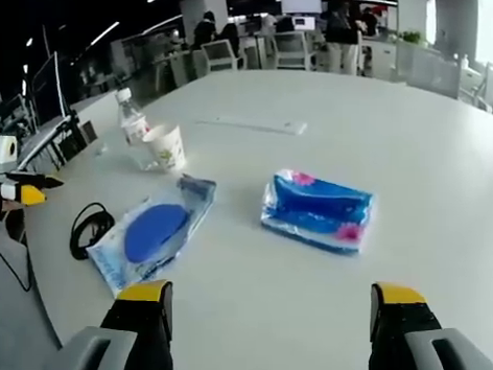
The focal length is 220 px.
If y coordinates were measured upward from the bottom edge of the photo, which of the white cup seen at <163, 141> or the smaller blue packet seen at <323, 214> would have the larger y?
=> The white cup
Is it wrong to say that the white cup sits left of the smaller blue packet seen at <323, 214> from the camera's point of view?
=> No
In pixel coordinates, is x of the smaller blue packet seen at <323, 214> minus x of the white cup positive or negative?
=> Positive
